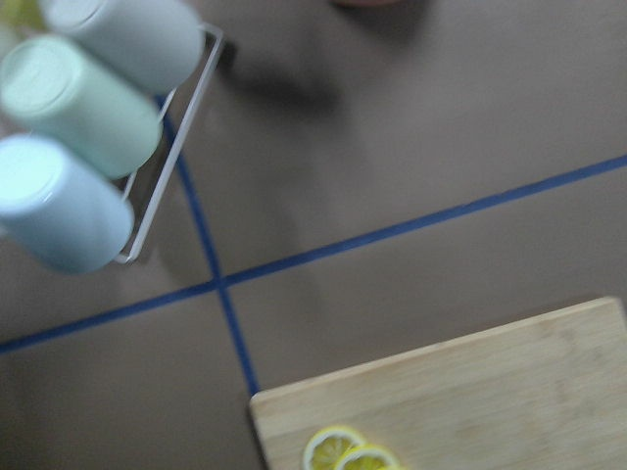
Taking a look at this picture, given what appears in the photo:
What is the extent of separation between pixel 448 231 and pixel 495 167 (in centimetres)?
7.0

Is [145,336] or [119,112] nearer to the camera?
[119,112]

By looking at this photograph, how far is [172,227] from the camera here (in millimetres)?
417

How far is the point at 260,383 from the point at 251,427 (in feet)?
0.133

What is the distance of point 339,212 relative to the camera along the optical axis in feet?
1.345

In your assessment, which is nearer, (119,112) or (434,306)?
(119,112)

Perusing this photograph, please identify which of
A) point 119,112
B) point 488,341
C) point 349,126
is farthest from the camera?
point 349,126

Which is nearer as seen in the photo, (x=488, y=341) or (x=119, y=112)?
(x=119, y=112)

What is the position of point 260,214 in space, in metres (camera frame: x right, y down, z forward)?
(-0.049, -0.021, 0.414)

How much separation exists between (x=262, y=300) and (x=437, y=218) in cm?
17.3

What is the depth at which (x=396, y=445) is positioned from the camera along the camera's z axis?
38.5 cm

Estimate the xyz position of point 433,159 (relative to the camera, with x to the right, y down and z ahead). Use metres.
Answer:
(0.107, -0.070, 0.407)

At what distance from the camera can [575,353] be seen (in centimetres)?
38.1

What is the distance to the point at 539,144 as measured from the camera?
15.83 inches

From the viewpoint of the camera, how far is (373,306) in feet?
1.333

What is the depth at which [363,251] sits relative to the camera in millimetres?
408

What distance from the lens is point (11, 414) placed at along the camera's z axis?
0.420 metres

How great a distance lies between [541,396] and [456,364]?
0.245 ft

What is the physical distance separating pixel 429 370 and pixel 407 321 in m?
0.045

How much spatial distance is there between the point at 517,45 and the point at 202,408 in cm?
43.1

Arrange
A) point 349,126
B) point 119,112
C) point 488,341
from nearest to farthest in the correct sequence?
point 119,112 < point 488,341 < point 349,126

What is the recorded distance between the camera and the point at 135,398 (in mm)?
415

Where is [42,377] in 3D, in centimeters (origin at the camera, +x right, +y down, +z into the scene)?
(-25.1, 12.9, 42.0)
